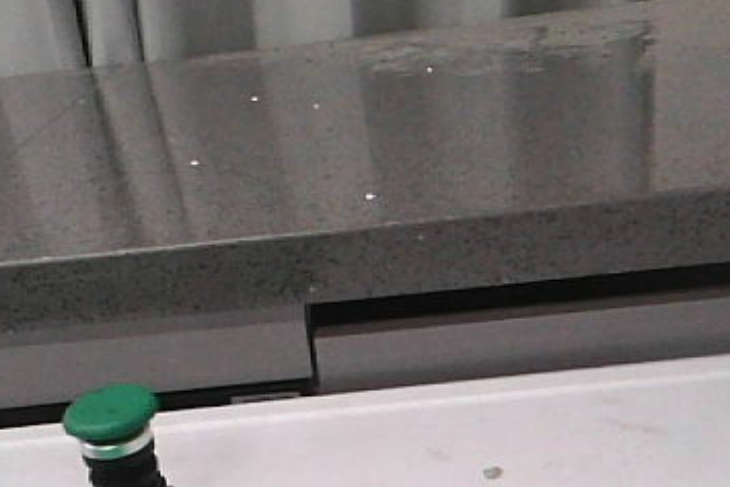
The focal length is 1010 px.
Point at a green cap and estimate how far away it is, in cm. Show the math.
Pixel: (114, 414)
Opposite edges: (66, 414), (153, 414)
Apparent size = 153 - 66 = 87 px
Physical size ≈ 3.5 cm
Distance from the camera = focal length × physical size / apparent size = 1010 × 3.5 / 87 = 40.6 cm
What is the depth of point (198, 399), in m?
0.572
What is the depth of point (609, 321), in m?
0.551
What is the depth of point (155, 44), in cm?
104.3
